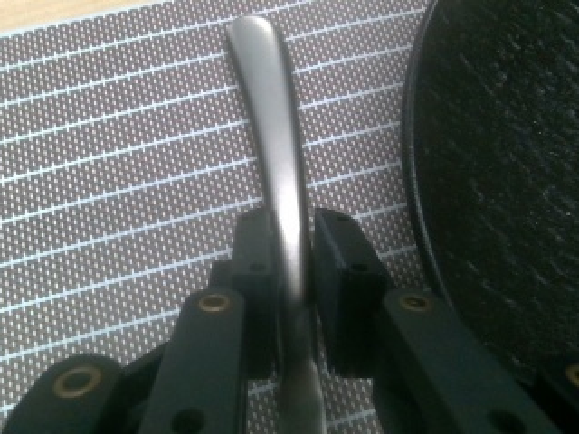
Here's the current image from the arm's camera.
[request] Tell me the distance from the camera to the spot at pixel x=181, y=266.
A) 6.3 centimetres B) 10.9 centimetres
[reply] B)
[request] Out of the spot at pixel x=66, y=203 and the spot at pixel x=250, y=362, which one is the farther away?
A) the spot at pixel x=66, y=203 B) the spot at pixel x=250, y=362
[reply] A)
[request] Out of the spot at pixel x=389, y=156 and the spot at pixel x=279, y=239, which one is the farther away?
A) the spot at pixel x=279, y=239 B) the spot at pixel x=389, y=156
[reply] B)
